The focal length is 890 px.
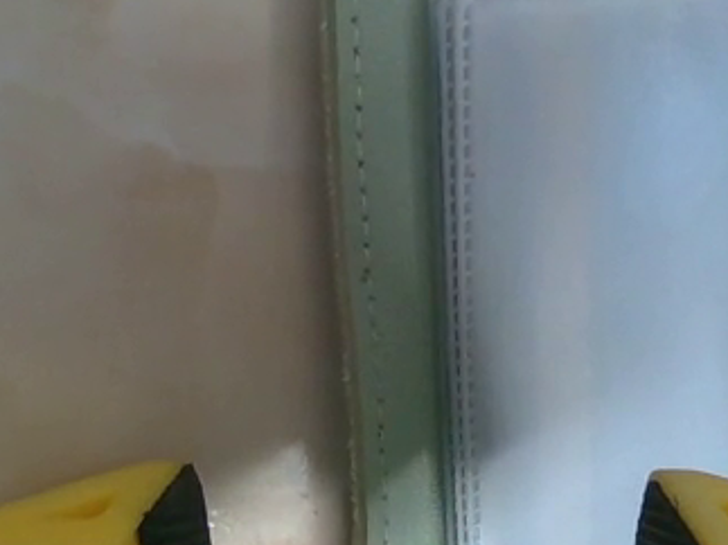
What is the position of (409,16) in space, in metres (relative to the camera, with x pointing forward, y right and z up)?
(0.097, 0.005, 0.029)

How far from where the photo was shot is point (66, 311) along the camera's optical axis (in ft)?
0.297

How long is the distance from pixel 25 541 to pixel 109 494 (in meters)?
0.011

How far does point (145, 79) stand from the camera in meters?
0.088

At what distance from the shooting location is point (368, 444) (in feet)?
0.352

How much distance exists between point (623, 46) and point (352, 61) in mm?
33

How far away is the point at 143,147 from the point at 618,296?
0.199 ft

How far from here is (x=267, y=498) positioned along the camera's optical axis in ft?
0.349

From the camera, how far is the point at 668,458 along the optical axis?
0.400 feet

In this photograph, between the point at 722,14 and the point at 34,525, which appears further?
the point at 722,14

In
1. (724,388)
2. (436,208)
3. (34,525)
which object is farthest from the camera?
(724,388)

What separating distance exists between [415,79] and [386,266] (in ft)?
0.071

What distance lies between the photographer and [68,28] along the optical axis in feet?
0.273

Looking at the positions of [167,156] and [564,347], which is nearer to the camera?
[167,156]

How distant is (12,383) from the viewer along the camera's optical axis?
3.55 inches

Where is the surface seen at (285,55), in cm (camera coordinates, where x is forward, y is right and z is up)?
(9.3, -0.8, 2.3)

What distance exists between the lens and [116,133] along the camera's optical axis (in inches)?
3.45

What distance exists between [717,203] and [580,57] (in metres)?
0.030

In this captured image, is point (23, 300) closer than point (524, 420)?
Yes

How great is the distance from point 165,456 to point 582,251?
54 millimetres

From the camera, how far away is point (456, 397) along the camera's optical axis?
0.355 feet

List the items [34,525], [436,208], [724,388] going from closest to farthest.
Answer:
[34,525]
[436,208]
[724,388]

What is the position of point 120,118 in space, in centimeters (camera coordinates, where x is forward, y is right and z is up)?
(8.7, -2.4, 1.5)
